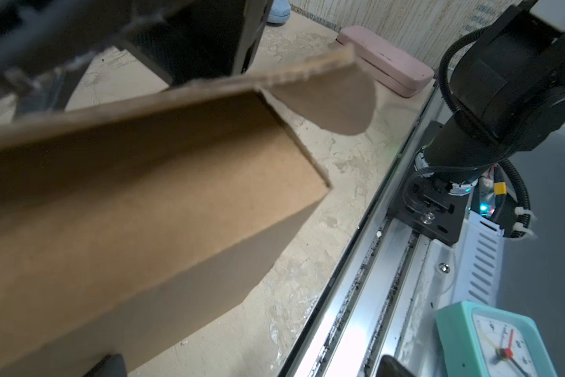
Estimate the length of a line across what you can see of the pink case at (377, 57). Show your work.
True size ≈ 16.7 cm
Opposite edges: (338, 33), (424, 87)
Apparent size = √((424 - 338)² + (87 - 33)²) = 102 px
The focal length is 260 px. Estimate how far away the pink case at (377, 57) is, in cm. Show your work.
Depth = focal length × true size / apparent size = 260 × 16.7 / 102 = 42.6 cm
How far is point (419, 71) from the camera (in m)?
0.412
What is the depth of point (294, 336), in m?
0.202
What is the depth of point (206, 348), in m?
0.188
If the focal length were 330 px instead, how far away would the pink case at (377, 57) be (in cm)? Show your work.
Depth = focal length × true size / apparent size = 330 × 16.7 / 102 = 54.0 cm
